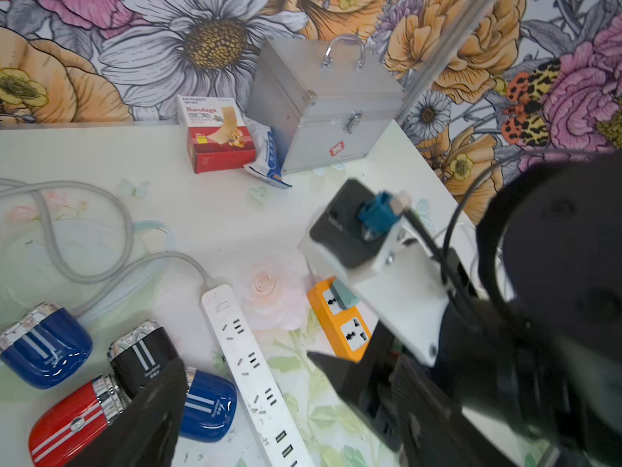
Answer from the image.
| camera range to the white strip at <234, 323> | 32.3 centimeters |
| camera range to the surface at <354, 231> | 14.1 centimeters |
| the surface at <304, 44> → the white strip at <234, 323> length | 45.4 centimeters |
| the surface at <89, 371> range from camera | 26.5 centimeters |
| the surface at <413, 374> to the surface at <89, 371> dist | 33.6 centimeters |
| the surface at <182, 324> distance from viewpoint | 32.2 centimeters |
